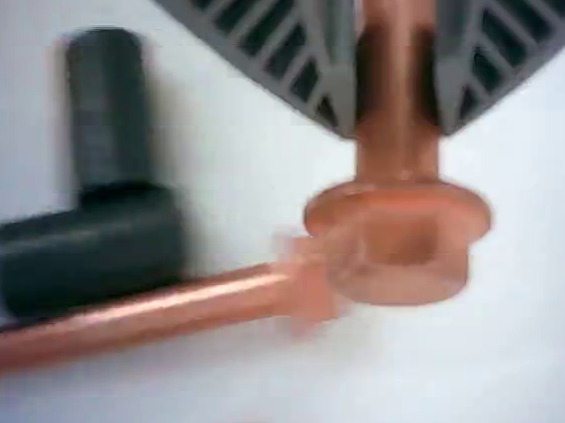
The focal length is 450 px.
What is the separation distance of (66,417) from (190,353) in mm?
80

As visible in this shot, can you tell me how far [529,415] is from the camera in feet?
0.755

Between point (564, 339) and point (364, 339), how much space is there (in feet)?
0.313

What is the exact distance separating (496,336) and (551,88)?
0.115 m

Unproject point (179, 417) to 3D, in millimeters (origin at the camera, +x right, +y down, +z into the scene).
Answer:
(-54, 108, 234)

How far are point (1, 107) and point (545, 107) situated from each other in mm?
237

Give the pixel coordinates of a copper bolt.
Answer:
(399, 232)

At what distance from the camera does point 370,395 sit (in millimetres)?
229

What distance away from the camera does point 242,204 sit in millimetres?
206

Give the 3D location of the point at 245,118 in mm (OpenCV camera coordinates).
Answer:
(-16, -41, 198)

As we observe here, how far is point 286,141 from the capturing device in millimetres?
199

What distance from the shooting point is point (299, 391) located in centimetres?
22.9

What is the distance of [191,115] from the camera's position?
200 mm

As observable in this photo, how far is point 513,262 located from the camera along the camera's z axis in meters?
0.209

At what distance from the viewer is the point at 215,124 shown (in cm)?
20.0
